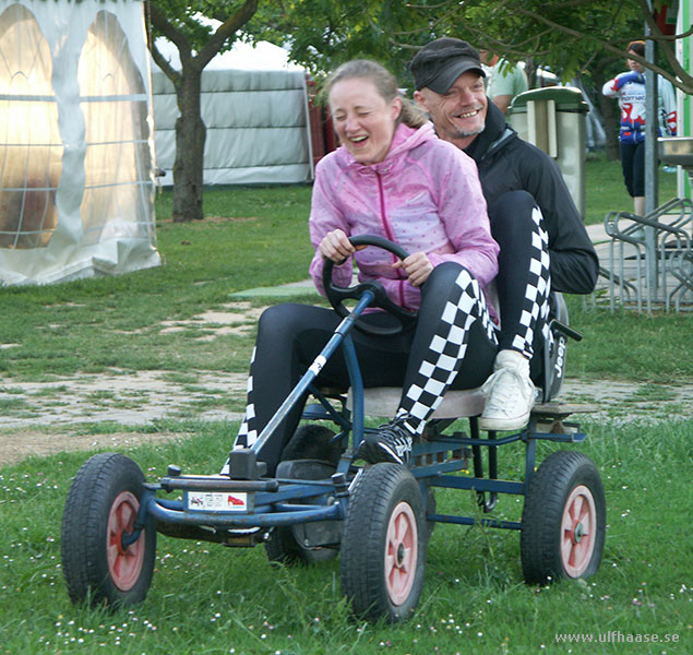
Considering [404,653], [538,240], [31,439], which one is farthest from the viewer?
[31,439]

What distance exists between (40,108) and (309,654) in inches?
730

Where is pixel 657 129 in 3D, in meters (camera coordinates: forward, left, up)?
(20.98, -2.57, 1.64)

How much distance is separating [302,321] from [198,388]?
7.26 meters

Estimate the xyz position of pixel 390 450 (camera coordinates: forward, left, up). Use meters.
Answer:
(6.71, -0.12, -0.32)

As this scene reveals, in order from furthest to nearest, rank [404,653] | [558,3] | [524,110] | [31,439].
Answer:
[524,110] → [558,3] → [31,439] → [404,653]

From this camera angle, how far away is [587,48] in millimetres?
17234

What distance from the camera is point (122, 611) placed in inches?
253

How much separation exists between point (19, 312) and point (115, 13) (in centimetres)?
592

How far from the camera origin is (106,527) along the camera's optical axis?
6344 millimetres

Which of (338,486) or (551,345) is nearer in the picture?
(338,486)

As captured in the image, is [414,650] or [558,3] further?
[558,3]

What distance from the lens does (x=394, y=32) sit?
17.9 m

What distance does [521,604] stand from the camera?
670cm

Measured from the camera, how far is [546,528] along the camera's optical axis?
7043mm

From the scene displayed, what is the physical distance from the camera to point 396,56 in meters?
19.2

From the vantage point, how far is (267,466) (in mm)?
6914

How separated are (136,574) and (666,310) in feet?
40.9

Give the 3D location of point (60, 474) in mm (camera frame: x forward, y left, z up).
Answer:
(9906, 1116, -573)

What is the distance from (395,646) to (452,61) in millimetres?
2686

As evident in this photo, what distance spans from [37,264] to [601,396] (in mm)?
11875

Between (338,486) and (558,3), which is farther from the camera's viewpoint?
(558,3)

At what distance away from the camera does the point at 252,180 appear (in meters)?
57.6
